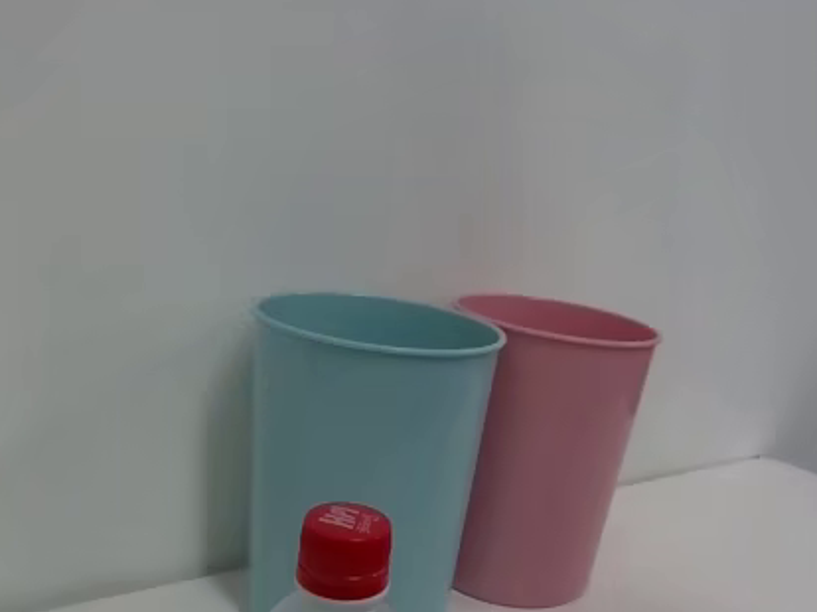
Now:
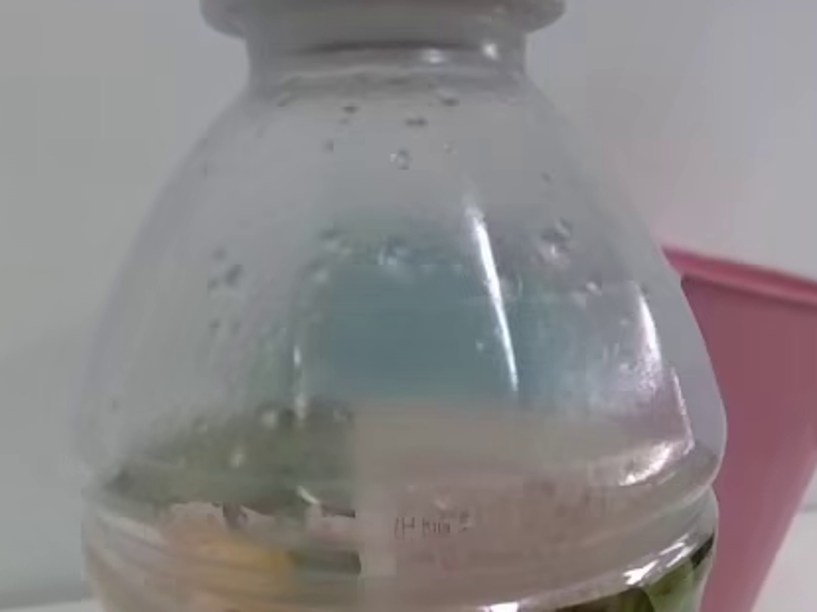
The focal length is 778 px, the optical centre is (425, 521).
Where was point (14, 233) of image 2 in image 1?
[43, 337]
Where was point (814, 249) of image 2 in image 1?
[627, 276]
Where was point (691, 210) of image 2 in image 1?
[528, 260]
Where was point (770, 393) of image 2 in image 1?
[581, 401]
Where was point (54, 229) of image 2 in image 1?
[70, 331]
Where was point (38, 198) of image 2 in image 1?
[58, 311]
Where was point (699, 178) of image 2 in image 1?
[531, 237]
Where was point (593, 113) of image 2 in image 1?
[446, 202]
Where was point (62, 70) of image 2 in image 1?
[71, 223]
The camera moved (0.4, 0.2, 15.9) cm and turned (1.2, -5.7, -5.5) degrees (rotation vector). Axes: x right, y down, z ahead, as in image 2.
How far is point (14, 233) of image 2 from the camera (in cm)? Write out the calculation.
In image 1: (43, 337)
Lens distortion: small
With the camera's turn undone = (43, 337) rotated by (-1.2, 5.7, 5.5) degrees = (154, 331)
Shift in x = 154 − 14 = 140 px
Pixels from centre = 154 − 425 = -271 px
Depth = (focal length × move right − pixels from centre × move ahead) / shift = (778 × 0.4 − (-271) × 15.9) / 140 = (311.2 − (-4308.9)) / 140 = 4620.1 / 140 = 33.0 cm
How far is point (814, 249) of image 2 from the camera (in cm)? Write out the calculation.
In image 1: (627, 276)
Lens distortion: small
With the camera's turn undone = (627, 276) rotated by (-1.2, 5.7, 5.5) degrees = (733, 311)
Shift in x = 733 − 814 = -81 px
Pixels from centre = 733 − 425 = 308 px
Depth = (focal length × move right − pixels from centre × move ahead) / shift = (778 × 0.4 − 308 × 15.9) / (-81) = (311.2 − 4897.2) / (-81) = -4586 / (-81) = 56.6 cm
